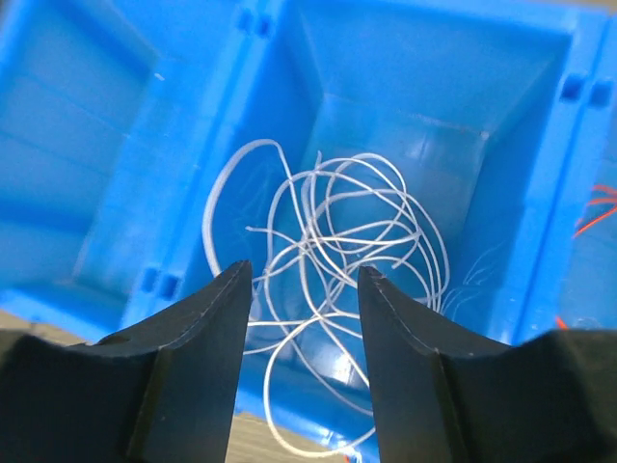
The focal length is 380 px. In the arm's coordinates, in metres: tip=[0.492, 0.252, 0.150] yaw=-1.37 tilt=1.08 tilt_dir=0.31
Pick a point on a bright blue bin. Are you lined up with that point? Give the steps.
Bright blue bin: pixel (122, 122)
Spot straight below the gripper: (338, 289)
Offset right in the image ~ -0.170 m
Offset up in the image ~ 0.133 m
Image right, in the arm's axes = (cos(yaw), sin(yaw)) = (cos(-1.37), sin(-1.37)) = (0.199, -0.980)
Image up, in the arm's axes = (-sin(yaw), cos(yaw)) = (0.980, 0.199)
Move = offset right * image right + offset up * image up = -0.170 * (0.199, -0.980) + 0.133 * (0.980, 0.199) = (0.097, 0.193) m
Target = tip + move = (0.492, 0.252) + (0.097, 0.193) = (0.589, 0.445) m
Length of the move = sqrt(0.097**2 + 0.193**2) = 0.216 m
Lined up (within 0.02 m)? 0.216 >= 0.02, so no
